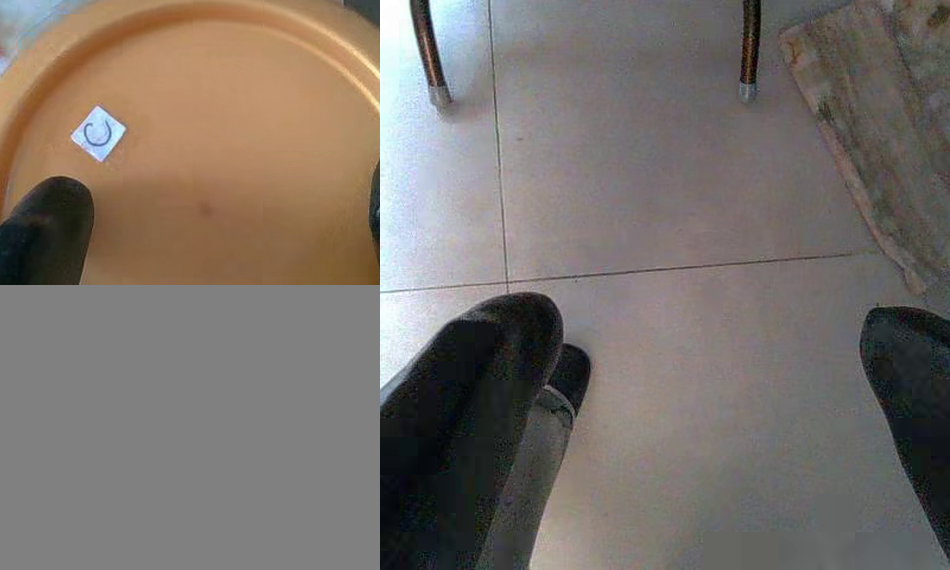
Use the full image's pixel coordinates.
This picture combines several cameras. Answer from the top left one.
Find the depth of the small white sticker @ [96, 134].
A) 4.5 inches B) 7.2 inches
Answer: A
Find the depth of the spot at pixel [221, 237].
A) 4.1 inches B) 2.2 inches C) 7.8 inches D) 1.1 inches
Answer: A
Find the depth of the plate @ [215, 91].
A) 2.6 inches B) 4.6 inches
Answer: B
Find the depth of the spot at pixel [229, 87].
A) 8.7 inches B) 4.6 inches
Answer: B
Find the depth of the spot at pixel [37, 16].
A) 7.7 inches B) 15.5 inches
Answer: A
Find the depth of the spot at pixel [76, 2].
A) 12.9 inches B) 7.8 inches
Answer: B
